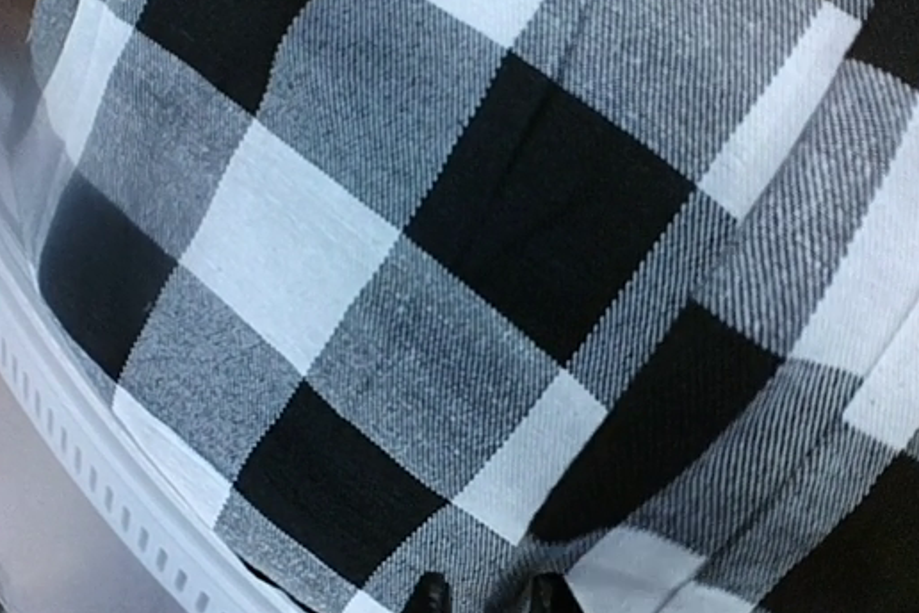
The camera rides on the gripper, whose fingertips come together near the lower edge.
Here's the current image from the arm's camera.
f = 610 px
**Question:** Going 9 inches along the direction the fingers point: short of the metal rail at (82, 446) still?
**Answer:** No.

**Question:** What side-to-side motion aligns the claw with the metal rail at (82, 446)? A rough figure will do. Tell me briefly.
**Answer:** Estimate: 6 inches to the left.

